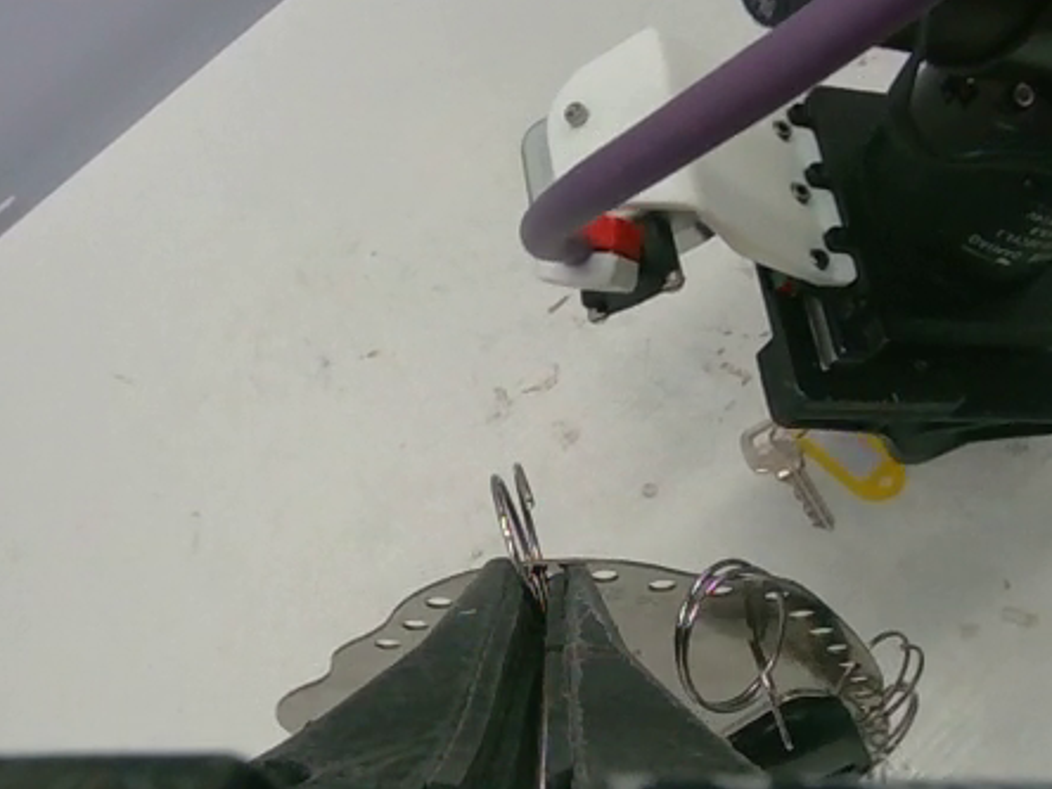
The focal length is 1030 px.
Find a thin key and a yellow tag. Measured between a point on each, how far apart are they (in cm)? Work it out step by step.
Thin key: at (773, 456), depth ~ 40.2 cm
Yellow tag: at (844, 458), depth ~ 39.1 cm
Offset in the image plane ~ 2.5 cm
Depth offset = 40.2 - 39.1 = 1.1 cm
Total distance = sqrt(offset in the image plane**2 + depth offset**2) = sqrt(2.5**2 + 1.1**2) = 2.7 cm
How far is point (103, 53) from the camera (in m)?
0.684
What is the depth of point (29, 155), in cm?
69.8
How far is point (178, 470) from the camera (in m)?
0.515
